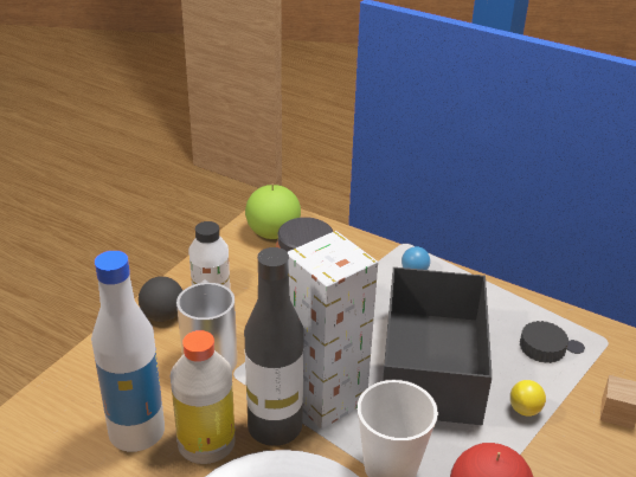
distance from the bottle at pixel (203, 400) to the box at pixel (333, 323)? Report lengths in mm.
approximately 148 millimetres
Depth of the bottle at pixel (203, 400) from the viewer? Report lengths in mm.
approximately 816 millimetres
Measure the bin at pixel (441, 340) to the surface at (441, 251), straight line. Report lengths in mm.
approximately 557 millimetres
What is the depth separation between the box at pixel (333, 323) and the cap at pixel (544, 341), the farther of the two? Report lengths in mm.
approximately 178 millimetres
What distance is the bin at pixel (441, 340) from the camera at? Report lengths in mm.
approximately 1026 millimetres
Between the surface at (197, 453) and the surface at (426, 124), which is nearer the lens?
the surface at (197, 453)
